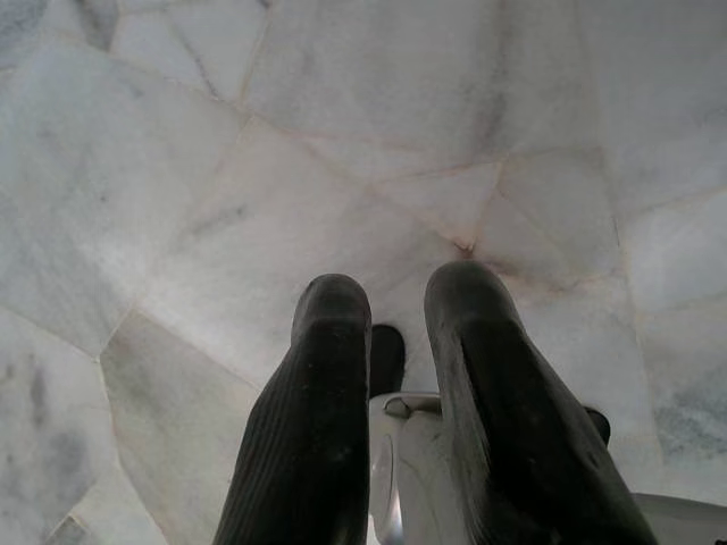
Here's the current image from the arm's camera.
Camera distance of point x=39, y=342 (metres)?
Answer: 0.657 metres.
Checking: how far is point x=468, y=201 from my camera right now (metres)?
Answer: 0.656 metres.
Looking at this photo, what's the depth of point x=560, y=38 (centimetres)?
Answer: 66.7 centimetres.
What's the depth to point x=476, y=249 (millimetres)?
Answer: 654 millimetres.
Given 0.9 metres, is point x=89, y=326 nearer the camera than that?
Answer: Yes.
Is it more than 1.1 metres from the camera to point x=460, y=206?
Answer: No.
